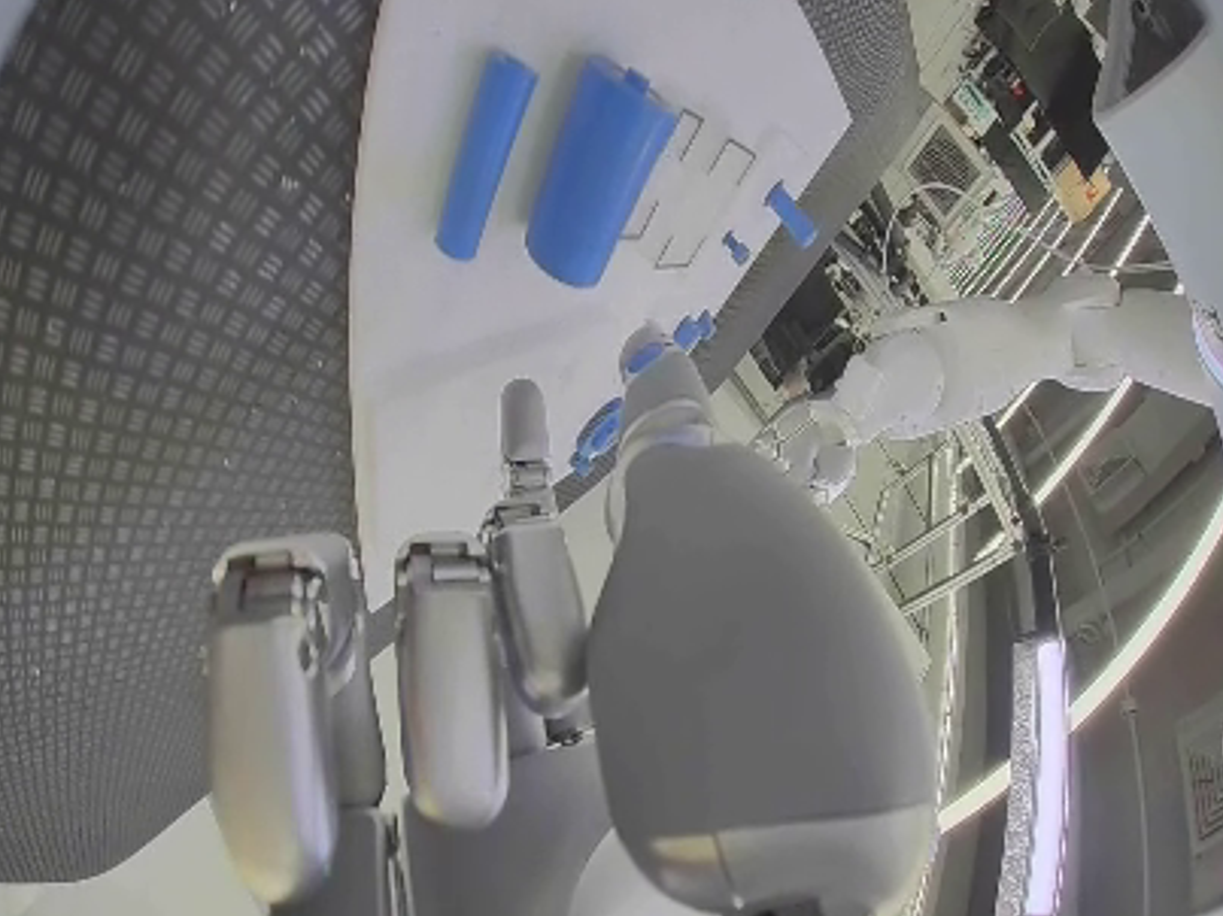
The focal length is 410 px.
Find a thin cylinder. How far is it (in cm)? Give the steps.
Position in the image: (490, 153)
Edges: (448, 257), (514, 59)
Size in the image = √((514 − 448)² + (257 − 59)²) = 209 px
True size ≈ 5.1 cm
Depth = focal length × true size ÷ size in the image = 410 × 5.1 ÷ 209 = 10.0 cm
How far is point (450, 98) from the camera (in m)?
0.087
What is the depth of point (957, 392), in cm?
34.3
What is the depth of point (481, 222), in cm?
11.0
